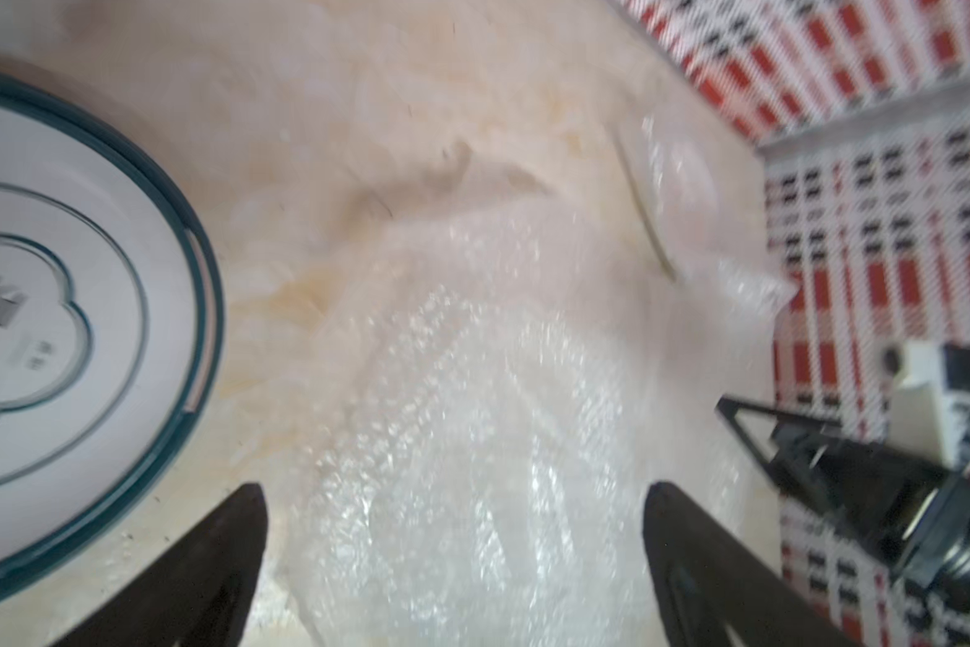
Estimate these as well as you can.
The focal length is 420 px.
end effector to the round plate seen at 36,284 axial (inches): 4
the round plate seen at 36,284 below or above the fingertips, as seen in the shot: above
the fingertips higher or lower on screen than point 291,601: higher
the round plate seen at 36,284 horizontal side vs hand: left
